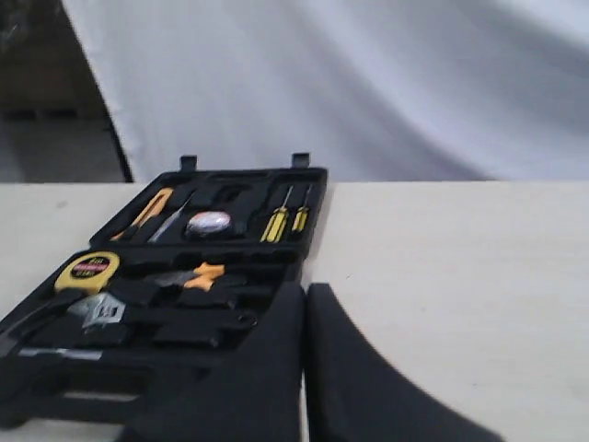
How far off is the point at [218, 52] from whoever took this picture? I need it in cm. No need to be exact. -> Roughly 74 centimetres.
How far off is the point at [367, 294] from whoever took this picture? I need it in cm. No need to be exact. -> Roughly 46 centimetres.
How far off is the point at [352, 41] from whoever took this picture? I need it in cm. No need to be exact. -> Roughly 73 centimetres.
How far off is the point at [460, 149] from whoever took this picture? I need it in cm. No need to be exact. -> Roughly 82 centimetres.
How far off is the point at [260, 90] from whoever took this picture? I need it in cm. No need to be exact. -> Roughly 76 centimetres.
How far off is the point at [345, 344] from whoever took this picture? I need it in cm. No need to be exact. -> Roughly 8 centimetres.
